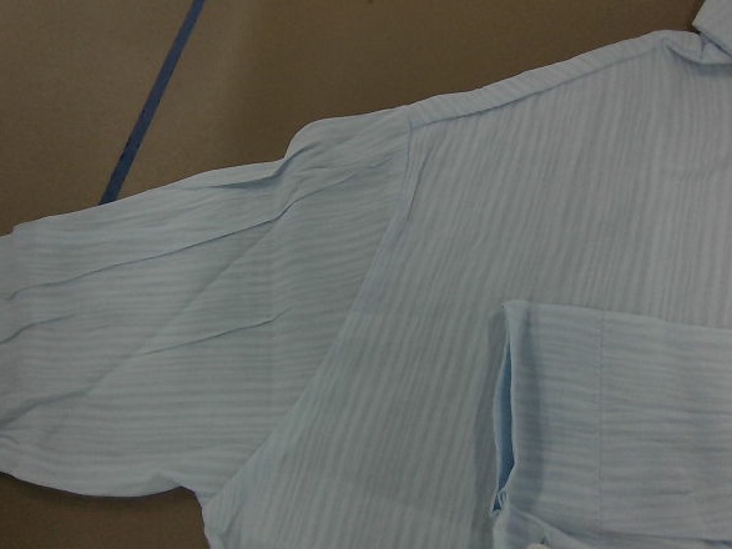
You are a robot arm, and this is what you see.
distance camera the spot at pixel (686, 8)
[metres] 0.306 m
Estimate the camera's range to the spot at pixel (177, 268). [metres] 0.312 m
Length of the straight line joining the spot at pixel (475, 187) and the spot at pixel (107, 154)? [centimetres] 22.4 cm
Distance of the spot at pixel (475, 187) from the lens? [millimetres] 292 mm
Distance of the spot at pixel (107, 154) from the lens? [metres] 0.353 m
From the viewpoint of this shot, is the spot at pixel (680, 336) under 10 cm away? No
